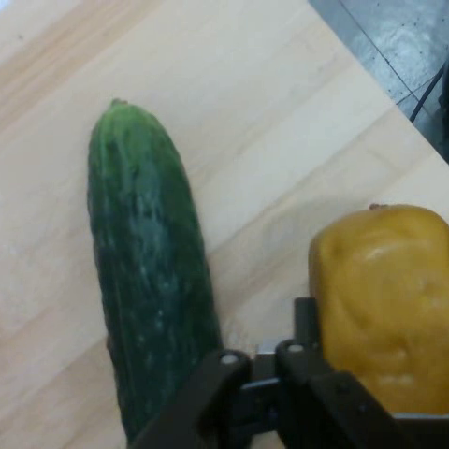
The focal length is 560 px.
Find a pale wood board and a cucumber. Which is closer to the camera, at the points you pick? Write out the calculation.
Pale wood board: pixel (275, 112), depth: about 22.9 cm
Cucumber: pixel (148, 271), depth: about 18.6 cm
Depths: 18.6 < 22.9
Closer to the camera: cucumber
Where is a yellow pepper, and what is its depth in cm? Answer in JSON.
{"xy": [396, 310], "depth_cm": 16.3}
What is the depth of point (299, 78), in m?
0.230
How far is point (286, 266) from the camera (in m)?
0.223
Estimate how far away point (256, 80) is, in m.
0.231
